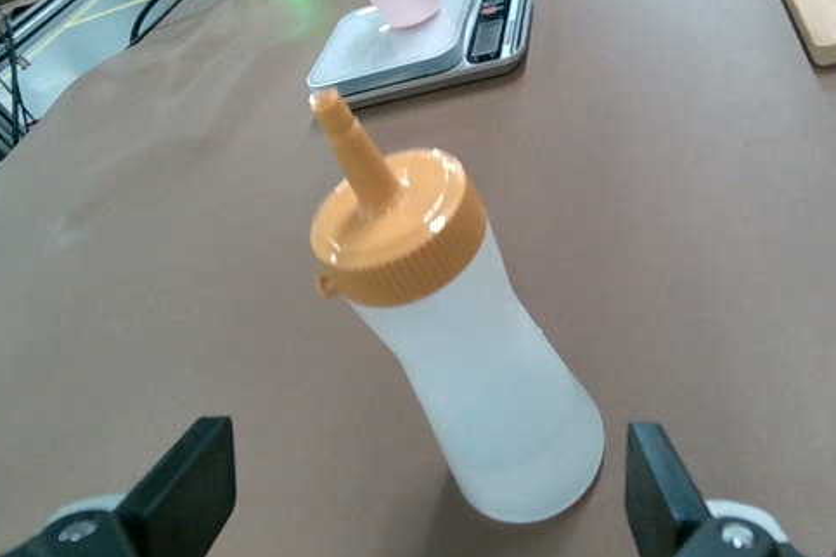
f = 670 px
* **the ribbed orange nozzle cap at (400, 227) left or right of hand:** left
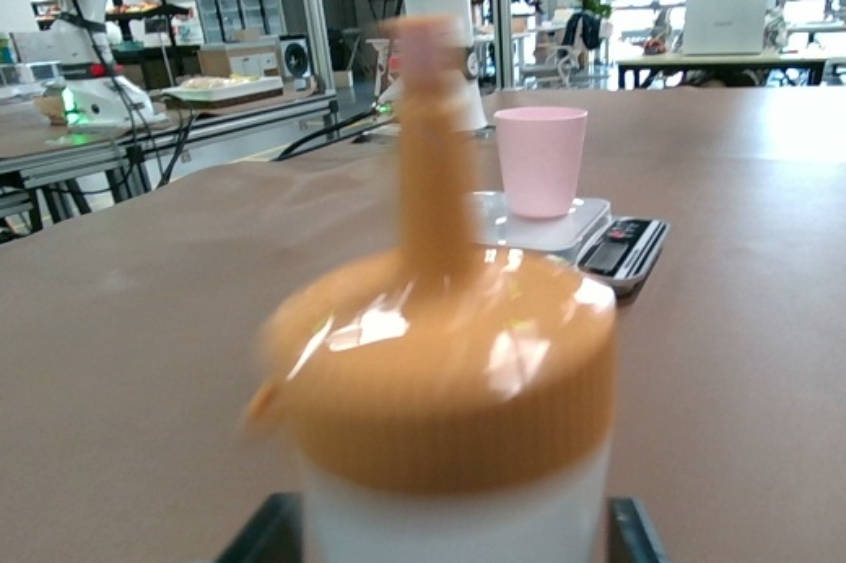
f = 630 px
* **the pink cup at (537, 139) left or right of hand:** right
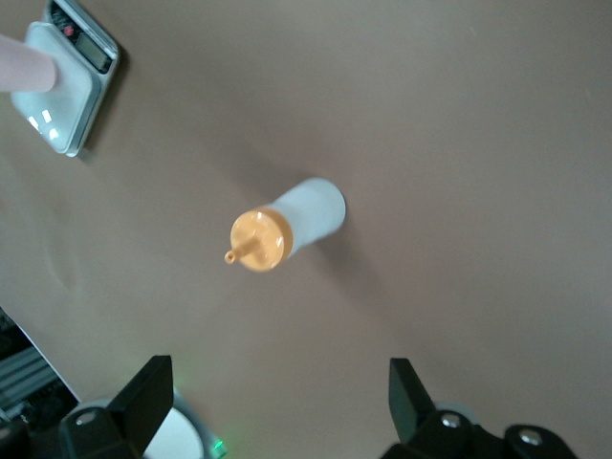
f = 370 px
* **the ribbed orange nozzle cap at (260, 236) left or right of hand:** left
